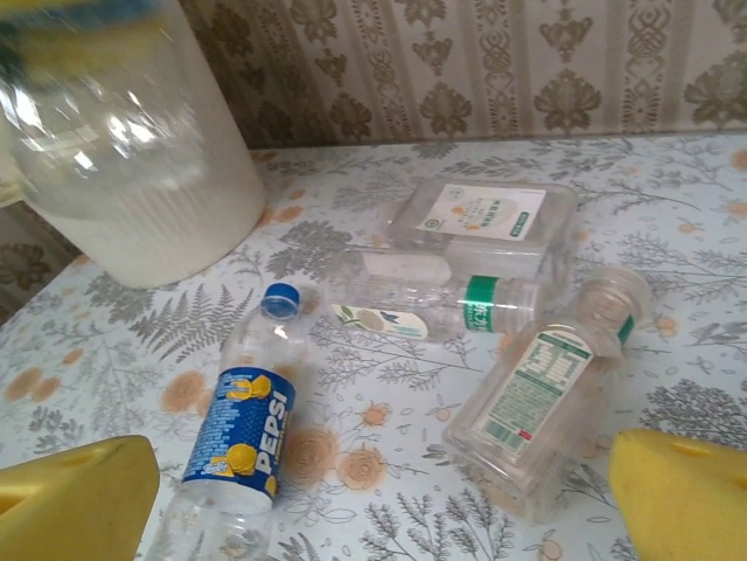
To get the blue Pepsi bottle at (x=251, y=434) over to the green-printed label at (x=543, y=397), would it have to go right or left in the image? -> right
If the robot picked up the squarish flat bottle at (x=489, y=216) and carried it to the green-printed label at (x=543, y=397), would that object end up farther from the camera or closer to it than where it started? -> closer
Which horizontal direction does the squarish flat bottle at (x=489, y=216) take toward the blue Pepsi bottle at (x=251, y=434) in this image, right or left? -> left
Would a 9.1 cm advance along the gripper axis leave the fingertips short of the level of the blue Pepsi bottle at (x=251, y=434)? Yes or no? -> yes
vertically in the picture, does the squarish flat bottle at (x=489, y=216) go down or up to reach the blue Pepsi bottle at (x=251, y=434)? -> down
in the photo, does the green-printed label at (x=543, y=397) have to go down or up to get to the squarish flat bottle at (x=489, y=216)? -> up
